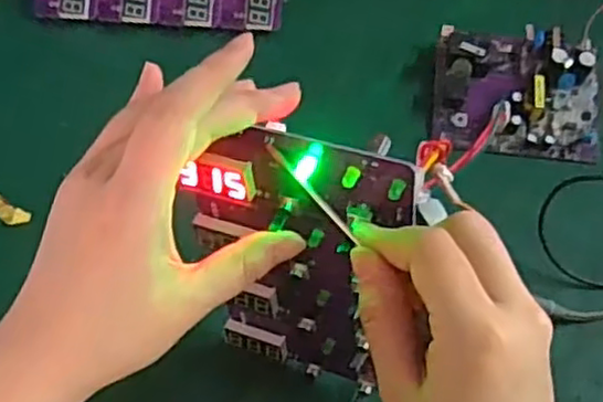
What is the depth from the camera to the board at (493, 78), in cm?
55.7
